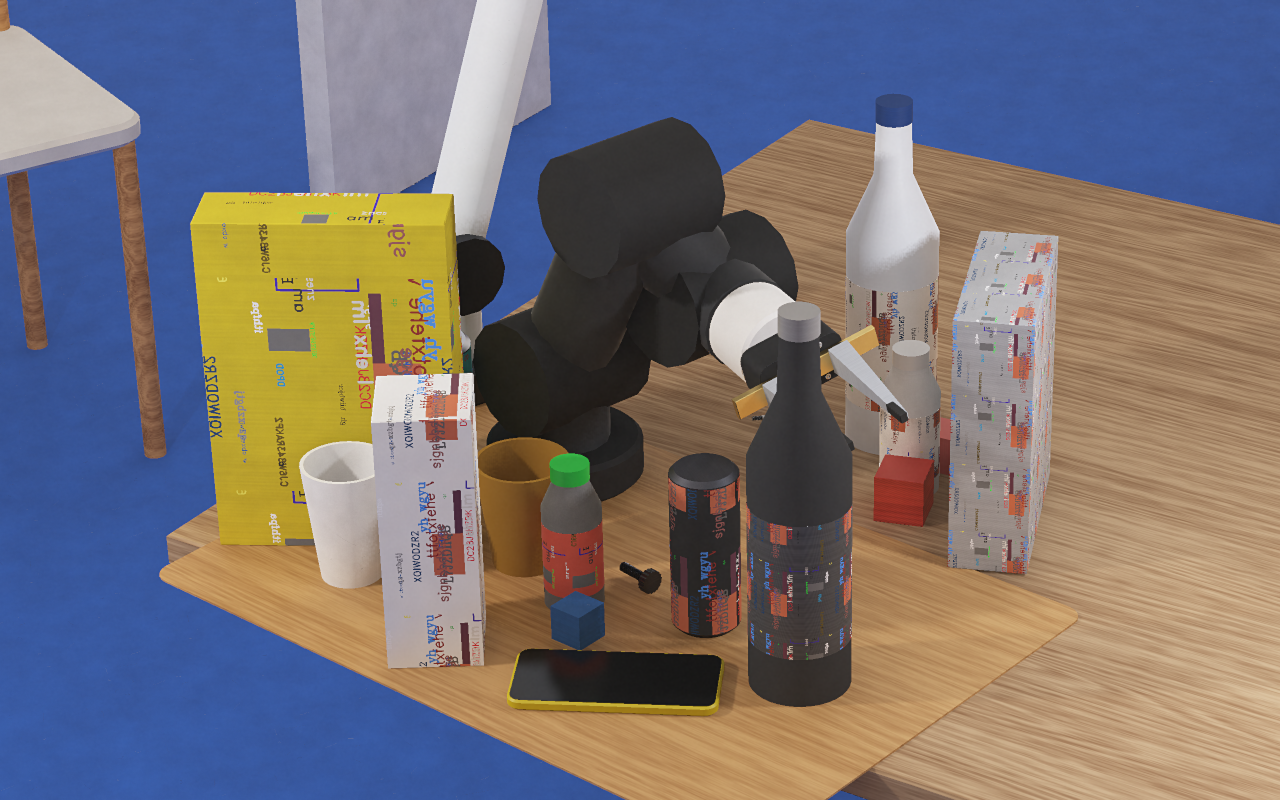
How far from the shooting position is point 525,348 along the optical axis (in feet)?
8.629

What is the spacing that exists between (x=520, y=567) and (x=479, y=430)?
0.252 m

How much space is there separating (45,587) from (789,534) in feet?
5.883

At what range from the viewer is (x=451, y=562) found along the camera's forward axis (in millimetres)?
2430

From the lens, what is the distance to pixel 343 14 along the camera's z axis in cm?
472.6

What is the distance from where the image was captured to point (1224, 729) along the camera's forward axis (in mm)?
2374

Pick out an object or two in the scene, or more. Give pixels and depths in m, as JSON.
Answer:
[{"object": "bolt", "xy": [644, 578], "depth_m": 2.549}]

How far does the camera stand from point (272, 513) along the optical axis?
103.38 inches

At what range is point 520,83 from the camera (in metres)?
2.768

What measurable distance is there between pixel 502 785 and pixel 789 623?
121.8cm

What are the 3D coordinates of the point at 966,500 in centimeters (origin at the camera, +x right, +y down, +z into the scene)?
(25.1, 7.7, 255.2)

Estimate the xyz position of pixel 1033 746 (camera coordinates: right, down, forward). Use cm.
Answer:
(28.0, 24.6, 236.0)

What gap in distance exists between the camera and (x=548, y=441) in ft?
8.513

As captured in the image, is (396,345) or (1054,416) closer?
(396,345)

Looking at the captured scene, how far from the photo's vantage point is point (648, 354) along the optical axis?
2624mm

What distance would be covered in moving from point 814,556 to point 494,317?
2245 mm

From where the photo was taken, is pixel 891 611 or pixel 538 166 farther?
pixel 538 166

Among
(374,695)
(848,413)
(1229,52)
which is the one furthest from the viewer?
(1229,52)
